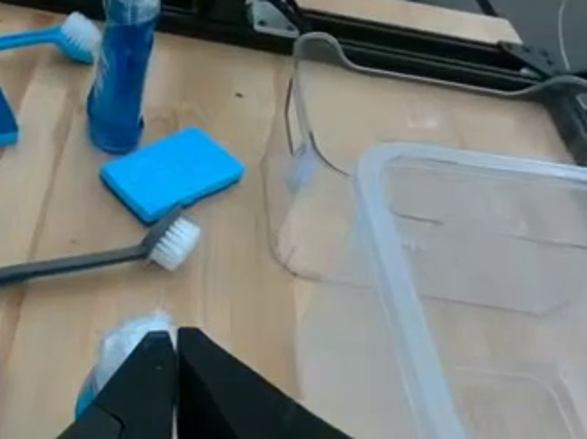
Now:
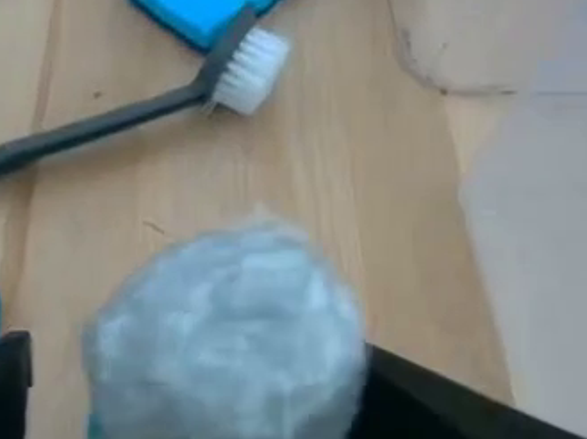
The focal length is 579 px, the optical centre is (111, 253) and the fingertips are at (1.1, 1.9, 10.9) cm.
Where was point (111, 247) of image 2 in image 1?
[72, 343]
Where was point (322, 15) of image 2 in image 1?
[225, 214]
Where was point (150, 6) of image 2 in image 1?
[116, 190]
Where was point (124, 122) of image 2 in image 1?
[89, 263]
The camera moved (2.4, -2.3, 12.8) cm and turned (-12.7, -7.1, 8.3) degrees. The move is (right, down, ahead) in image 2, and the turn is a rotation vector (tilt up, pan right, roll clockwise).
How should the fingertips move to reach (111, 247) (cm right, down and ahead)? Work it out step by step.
Same point in image 1: (72, 343)
Lens distortion: small
Without the rotation = (72, 343) rotated by (12.7, 7.1, -8.3) degrees = (148, 214)
Shift in x = 148 - 111 = 37 px
Pixels from centre = 148 - 111 = 37 px
Depth = (focal length × move right - pixels from centre × move ahead) / shift = (579 × 2.4 - 37 × 12.8) / 37 = (1389.6 - 473.6) / 37 = 916 / 37 = 24.8 cm
Right of the camera = (x - centre x) × depth / focal length = (111 - 111) × 24.8 / 579 = 0.0 cm
Down from the camera = (y - centre y) × depth / focal length = (247 - 253) × 24.8 / 579 = -0.3 cm
Offset = (right, down, depth) - fingertips = (0.0, -0.3, 24.8) - (1.1, 1.9, 10.9) = (-1.1, -2.2, 13.9) cm
Is that point where the fingertips would close? no
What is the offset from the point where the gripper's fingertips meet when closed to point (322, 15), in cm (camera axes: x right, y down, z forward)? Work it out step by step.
Same point in image 1: (225, 214)
Lens distortion: small, but the shift is too small to rely on once the turn is undone
Depth by eye ≈ 29.9 cm
Right of the camera ≈ 11.0 cm
Down from the camera ≈ -12.4 cm
Offset = (right, down, depth) - fingertips = (11.0, -12.4, 29.9) - (1.1, 1.9, 10.9) = (9.9, -14.3, 19.0) cm
Is that point where the fingertips would close? no
